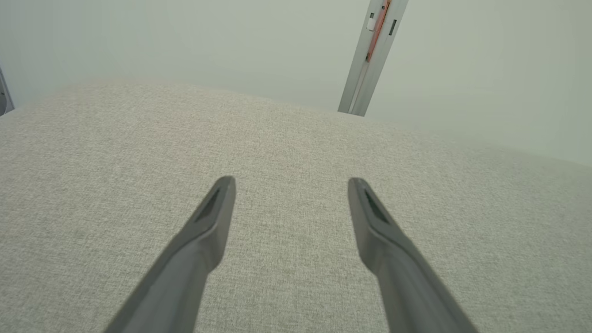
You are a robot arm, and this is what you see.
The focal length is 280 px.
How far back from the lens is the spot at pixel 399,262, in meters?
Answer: 0.071 meters
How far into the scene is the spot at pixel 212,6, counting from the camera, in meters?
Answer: 0.661 meters
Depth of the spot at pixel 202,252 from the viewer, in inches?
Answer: 2.9 inches
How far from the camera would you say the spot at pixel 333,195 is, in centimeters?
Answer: 27.2 centimeters
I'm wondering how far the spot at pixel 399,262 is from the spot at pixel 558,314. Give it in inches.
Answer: 9.9 inches
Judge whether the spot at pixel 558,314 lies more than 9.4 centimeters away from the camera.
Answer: yes
